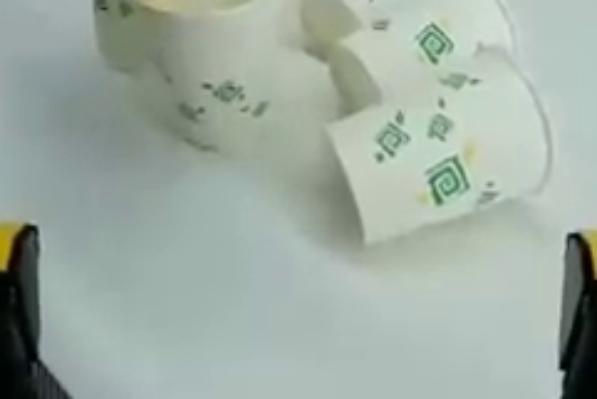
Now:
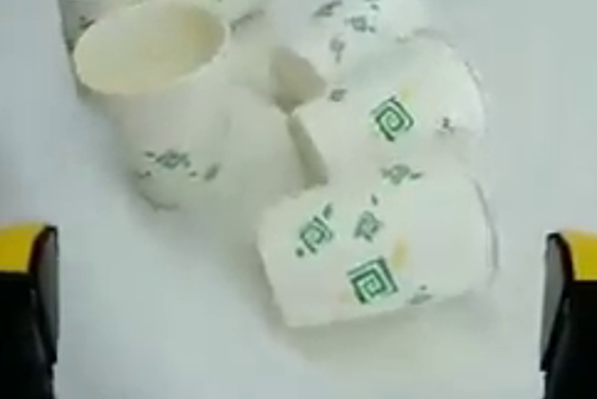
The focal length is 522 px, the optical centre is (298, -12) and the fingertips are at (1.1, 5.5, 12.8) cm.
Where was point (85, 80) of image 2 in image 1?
[157, 3]
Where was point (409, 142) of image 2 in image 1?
[453, 62]
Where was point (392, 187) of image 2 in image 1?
[454, 92]
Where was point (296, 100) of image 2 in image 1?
[325, 42]
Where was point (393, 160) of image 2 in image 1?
[447, 72]
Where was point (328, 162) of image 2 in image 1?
[379, 84]
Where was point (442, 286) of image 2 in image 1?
[506, 184]
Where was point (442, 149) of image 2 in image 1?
[487, 62]
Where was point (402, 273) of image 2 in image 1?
[473, 171]
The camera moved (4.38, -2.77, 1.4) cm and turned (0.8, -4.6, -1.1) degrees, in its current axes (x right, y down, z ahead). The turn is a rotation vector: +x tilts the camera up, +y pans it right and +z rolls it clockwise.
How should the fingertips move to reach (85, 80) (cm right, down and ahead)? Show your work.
In image 1: (157, 3)
Lens distortion: too large to triangulate
Estimated depth ≈ 21.3 cm
Right of the camera ≈ -9.3 cm
Down from the camera ≈ 4.1 cm
Offset = (right, down, depth) - fingertips = (-9.3, 4.1, 21.3) - (1.1, 5.5, 12.8) = (-10.4, -1.4, 8.5) cm
Between the fingers? no
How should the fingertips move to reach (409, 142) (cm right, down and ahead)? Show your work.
In image 1: (453, 62)
Lens distortion: small
Corrected for the turn = (453, 62) rotated by (-0.8, 4.6, 1.1) degrees = (499, 75)
Parallax in x = 499 - 409 = 90 px
Pixels from centre = 499 - 298 = 201 px
Depth = (focal length × move right - pixels from centre × move ahead) / parallax = (522 × 4.38 - 201 × 1.4) / 90 = (2286.36 - 281.4) / 90 = 2004.96 / 90 = 22.3 cm
Right of the camera ≈ 5.0 cm
Down from the camera ≈ 6.9 cm
Offset = (right, down, depth) - fingertips = (5.0, 6.9, 22.3) - (1.1, 5.5, 12.8) = (3.9, 1.4, 9.5) cm
Between the fingers? no
